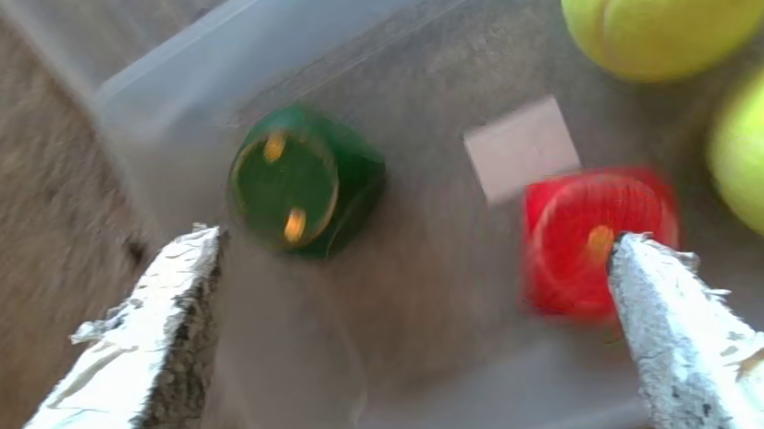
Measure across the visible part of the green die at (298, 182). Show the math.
Real size ≈ 6.4 cm
Edge pixels: (238, 150), (367, 219)
Size in the image = √((367 − 238)² + (219 − 150)²) = 146 px
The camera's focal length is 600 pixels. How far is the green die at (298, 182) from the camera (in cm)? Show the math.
Depth = focal length × real size ÷ size in the image = 600 × 6.4 ÷ 146 = 26.3 cm
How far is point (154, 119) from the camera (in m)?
0.315
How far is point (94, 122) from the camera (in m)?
0.331
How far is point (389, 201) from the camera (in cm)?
28.6
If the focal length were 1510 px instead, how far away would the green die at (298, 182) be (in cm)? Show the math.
Depth = focal length × real size ÷ size in the image = 1510 × 6.4 ÷ 146 = 66.2 cm
